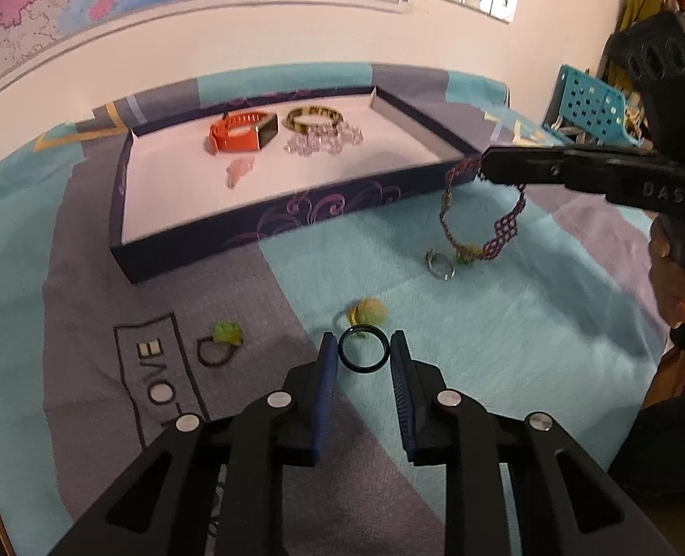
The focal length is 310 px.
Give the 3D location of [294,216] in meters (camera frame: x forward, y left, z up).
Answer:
(0.188, 0.030, 0.038)

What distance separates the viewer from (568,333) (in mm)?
163

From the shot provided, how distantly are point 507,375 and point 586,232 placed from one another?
0.211 metres

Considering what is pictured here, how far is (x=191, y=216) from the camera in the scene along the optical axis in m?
0.194

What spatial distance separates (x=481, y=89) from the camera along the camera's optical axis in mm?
493

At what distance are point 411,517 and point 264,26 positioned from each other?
1.566 feet

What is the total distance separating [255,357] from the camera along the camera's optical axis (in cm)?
14.2

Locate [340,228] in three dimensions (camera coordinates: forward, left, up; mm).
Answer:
(203, 1, 33)

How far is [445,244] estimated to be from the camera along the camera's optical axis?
20.4cm

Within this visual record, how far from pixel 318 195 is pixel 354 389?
115mm

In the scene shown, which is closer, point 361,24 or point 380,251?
point 380,251

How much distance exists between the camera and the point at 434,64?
1.409 feet

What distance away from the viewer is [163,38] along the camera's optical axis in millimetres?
229

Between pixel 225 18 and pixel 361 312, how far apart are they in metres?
0.377

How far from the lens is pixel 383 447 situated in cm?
12.0

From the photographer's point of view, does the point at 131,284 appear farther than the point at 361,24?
No

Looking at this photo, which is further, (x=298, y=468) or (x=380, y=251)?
(x=380, y=251)
